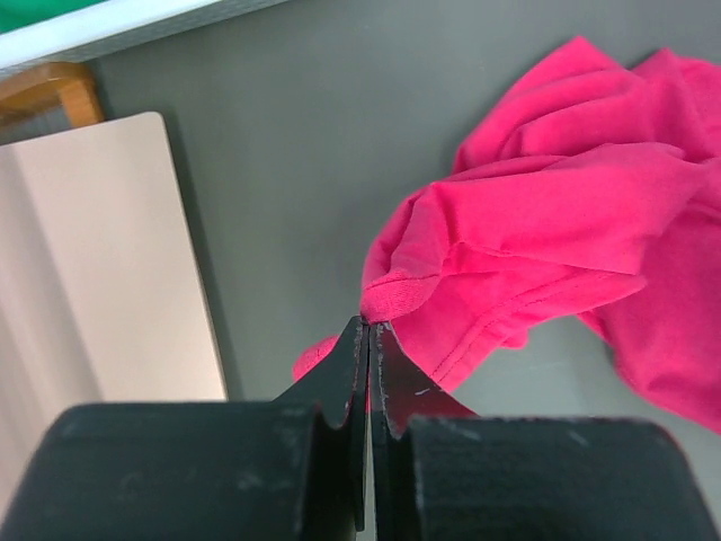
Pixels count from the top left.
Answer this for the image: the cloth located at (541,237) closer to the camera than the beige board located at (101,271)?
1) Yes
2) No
1
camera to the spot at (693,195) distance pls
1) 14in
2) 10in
2
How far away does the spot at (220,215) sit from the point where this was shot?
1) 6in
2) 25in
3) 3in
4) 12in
4
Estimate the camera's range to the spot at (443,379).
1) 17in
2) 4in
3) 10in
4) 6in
3
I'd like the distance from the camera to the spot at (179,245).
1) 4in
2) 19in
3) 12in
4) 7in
3
